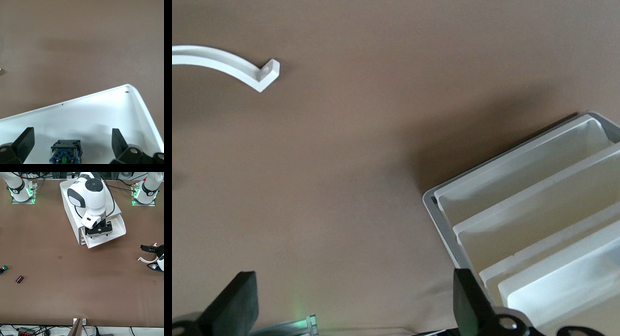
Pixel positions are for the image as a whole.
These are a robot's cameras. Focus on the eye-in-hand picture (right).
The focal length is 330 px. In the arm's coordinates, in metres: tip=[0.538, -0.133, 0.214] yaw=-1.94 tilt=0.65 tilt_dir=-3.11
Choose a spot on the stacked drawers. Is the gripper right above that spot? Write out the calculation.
Stacked drawers: at (547, 200)
Where the gripper would land: (302, 79)
Offset right in the picture: about 0.274 m
Offset up in the picture: about -0.167 m
Picture right, in the arm's axes = (cos(yaw), sin(yaw)) = (cos(-1.94), sin(-1.94)) = (-0.361, -0.933)
Picture up, in the arm's axes = (-sin(yaw), cos(yaw)) = (0.933, -0.361)
Move = offset right * picture right + offset up * picture up = 0.274 * (-0.361, -0.933) + (-0.167) * (0.933, -0.361) = (-0.255, -0.195) m
Goal = tip + move = (0.538, -0.133) + (-0.255, -0.195) = (0.283, -0.328) m
Length of the move = sqrt((-0.255)^2 + (-0.195)^2) = 0.321 m
Lined up (within 0.02 m)? 0.321 >= 0.02, so no
